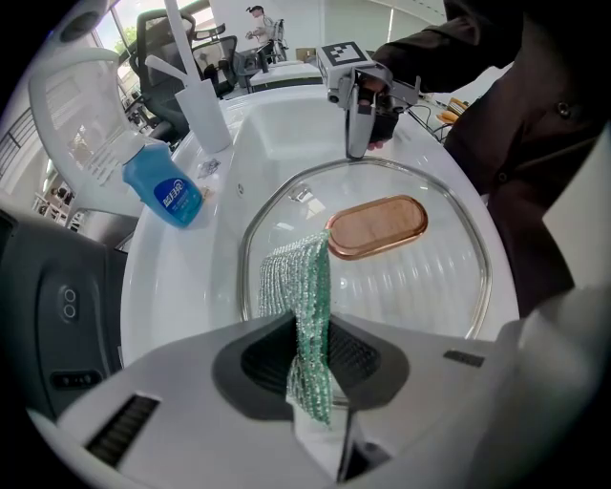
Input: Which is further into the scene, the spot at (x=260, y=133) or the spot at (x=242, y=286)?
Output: the spot at (x=260, y=133)
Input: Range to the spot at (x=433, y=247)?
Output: 14.2cm
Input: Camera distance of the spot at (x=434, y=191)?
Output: 15.9cm
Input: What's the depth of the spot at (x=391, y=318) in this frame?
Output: 13.1cm
